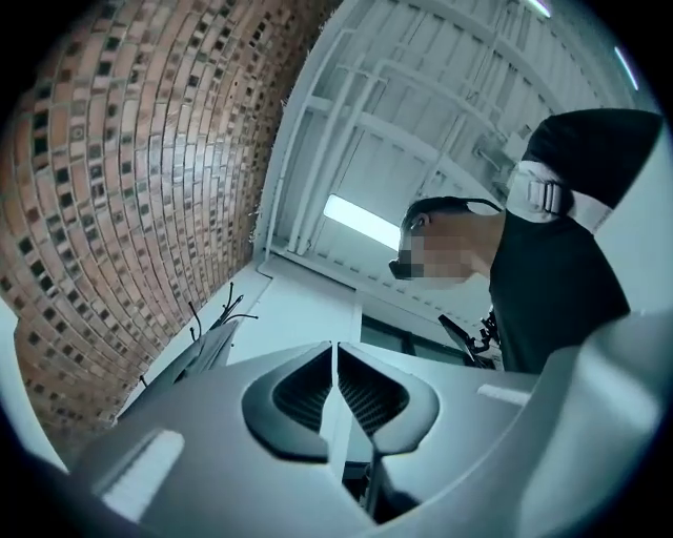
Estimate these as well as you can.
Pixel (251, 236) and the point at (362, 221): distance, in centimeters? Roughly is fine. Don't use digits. One hundred eight centimetres
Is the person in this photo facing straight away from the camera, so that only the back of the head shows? No, the person's head is seen from the side, with the face blurred out.
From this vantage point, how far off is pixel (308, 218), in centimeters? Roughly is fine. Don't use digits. One hundred fifty centimetres
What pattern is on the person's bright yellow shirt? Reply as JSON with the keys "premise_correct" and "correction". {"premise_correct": false, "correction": "The person's shirt is dark, not bright yellow, and it looks plain."}
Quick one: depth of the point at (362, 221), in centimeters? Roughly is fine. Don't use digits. One hundred twenty-seven centimetres
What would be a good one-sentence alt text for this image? A fisheye view looks up past a gripper's jaws at a person with a blurred face, with brickwork on one side and a pale, lit ceiling above.
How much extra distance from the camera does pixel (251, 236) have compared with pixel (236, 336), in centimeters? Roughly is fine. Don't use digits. Forty-four centimetres
